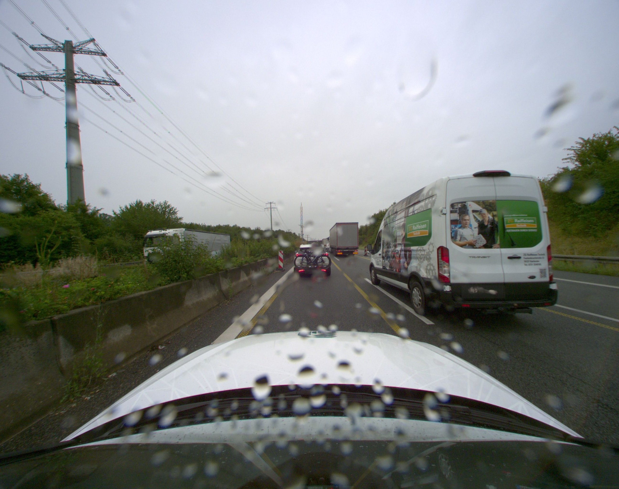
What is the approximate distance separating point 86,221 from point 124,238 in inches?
207

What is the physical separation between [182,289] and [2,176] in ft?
131

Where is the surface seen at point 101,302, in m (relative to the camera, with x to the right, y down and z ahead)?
(-2.76, 0.77, 3.01)

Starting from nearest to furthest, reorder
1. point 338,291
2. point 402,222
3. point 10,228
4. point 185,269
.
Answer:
point 185,269
point 402,222
point 338,291
point 10,228

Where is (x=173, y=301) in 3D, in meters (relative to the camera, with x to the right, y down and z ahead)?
(-2.61, 1.07, 4.32)

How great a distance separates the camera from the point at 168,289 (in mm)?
4233

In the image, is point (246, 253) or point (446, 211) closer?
point (446, 211)

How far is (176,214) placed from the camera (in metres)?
38.1

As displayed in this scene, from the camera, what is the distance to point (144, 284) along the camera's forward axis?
408cm

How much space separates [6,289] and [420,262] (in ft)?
18.6

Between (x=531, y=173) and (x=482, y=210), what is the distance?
1077 millimetres

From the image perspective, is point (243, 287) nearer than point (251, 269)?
Yes

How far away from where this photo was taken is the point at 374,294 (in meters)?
7.00

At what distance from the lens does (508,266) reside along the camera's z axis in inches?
146

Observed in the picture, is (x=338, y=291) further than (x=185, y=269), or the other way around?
(x=338, y=291)

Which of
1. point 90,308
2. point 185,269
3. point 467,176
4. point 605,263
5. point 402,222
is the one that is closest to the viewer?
point 90,308

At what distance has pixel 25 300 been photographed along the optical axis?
223cm

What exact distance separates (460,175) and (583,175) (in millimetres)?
23542

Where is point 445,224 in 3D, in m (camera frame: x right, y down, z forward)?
(2.22, -0.30, 3.89)

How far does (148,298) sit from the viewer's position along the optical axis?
371cm

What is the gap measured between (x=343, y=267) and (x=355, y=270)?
176 cm

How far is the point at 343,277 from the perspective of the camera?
10.7 m

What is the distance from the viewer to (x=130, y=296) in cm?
341
